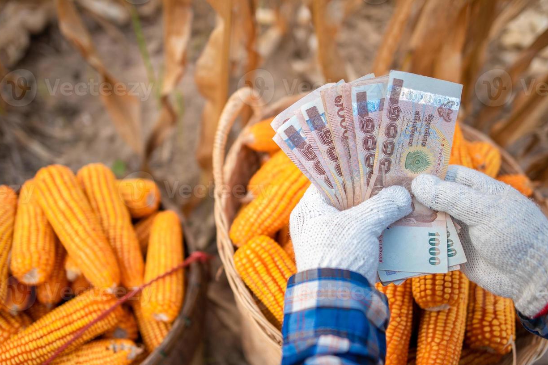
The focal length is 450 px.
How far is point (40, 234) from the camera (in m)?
0.531
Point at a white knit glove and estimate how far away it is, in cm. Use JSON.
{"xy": [501, 236], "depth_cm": 36.4}
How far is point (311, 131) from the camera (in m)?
0.397
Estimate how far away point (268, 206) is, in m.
0.507
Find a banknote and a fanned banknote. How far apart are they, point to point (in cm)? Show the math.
Banknote: at (366, 123), depth ≈ 40.5 cm
Fanned banknote: at (381, 157), depth ≈ 40.8 cm
Gap in the image plane ≈ 3.3 cm
Depth gap = 40.8 − 40.5 = 0.3 cm
Total distance = √(gap in the image plane² + depth gap²) = √(3.3² + 0.3²) = 3.3 cm
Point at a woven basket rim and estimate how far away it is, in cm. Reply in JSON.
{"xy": [274, 334], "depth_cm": 45.0}
